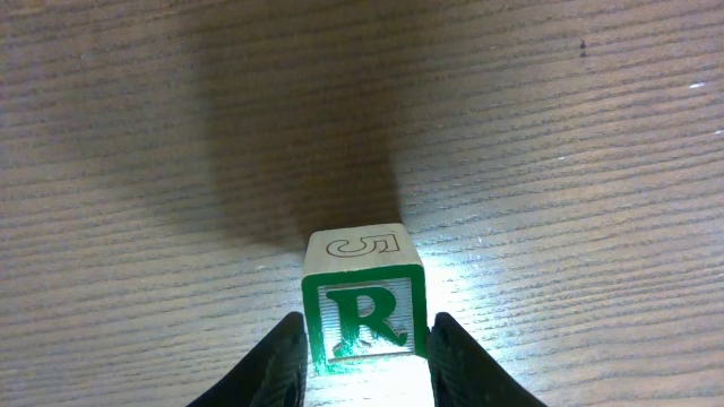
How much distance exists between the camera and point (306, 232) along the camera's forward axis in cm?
11.6

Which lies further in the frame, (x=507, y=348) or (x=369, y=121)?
(x=507, y=348)

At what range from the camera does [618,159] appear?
115 millimetres

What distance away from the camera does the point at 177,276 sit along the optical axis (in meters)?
0.117

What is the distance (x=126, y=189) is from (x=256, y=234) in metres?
0.040

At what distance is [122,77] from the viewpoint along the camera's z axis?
10.0 centimetres

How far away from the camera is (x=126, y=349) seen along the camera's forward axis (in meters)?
0.123

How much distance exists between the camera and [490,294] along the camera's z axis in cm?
12.5

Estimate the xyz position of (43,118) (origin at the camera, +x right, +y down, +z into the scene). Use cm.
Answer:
(-9.0, -2.4, 10.2)

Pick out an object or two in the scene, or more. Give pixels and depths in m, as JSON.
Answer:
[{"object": "bare table", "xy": [567, 135], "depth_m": 0.112}]

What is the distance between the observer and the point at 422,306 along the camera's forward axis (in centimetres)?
9.1

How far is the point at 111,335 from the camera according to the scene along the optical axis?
12.1cm

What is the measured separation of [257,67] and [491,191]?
0.258ft

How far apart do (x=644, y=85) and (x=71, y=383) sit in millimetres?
210

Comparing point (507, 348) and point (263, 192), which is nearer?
point (263, 192)

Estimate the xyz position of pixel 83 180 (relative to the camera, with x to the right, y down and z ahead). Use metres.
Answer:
(-0.083, -0.007, 0.107)

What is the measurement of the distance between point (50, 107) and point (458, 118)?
116 mm
